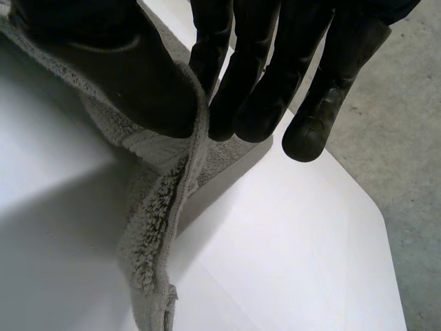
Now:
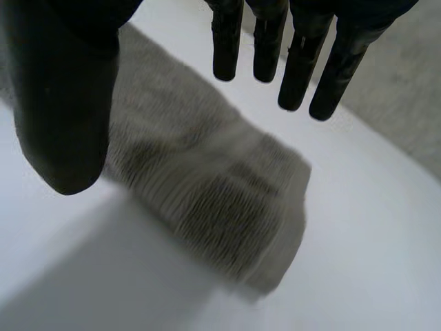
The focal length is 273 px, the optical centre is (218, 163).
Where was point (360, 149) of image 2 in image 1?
[314, 168]
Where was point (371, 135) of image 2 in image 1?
[325, 156]
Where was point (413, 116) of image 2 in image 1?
[362, 144]
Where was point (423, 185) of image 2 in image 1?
[363, 207]
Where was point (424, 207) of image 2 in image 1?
[361, 227]
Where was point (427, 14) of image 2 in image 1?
[383, 57]
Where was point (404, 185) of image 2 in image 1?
[347, 205]
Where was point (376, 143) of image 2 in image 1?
[329, 164]
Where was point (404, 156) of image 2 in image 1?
[351, 178]
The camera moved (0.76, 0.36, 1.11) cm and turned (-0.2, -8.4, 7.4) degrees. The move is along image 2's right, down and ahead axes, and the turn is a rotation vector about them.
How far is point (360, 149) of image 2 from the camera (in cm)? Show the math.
In image 1: (314, 168)
Lens distortion: small
Corrected for the turn = (314, 168) rotated by (0.2, 8.4, -7.4) degrees = (361, 151)
Disparity in y = 151 - 149 = 2 px, too small to triangulate
Depth by eye ≈ 49.1 cm
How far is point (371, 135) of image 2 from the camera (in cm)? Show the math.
In image 1: (325, 156)
Lens distortion: small
Corrected for the turn = (325, 156) rotated by (0.2, 8.4, -7.4) degrees = (372, 137)
Disparity in y = 137 - 135 = 2 px, too small to triangulate
Depth by eye ≈ 57.9 cm
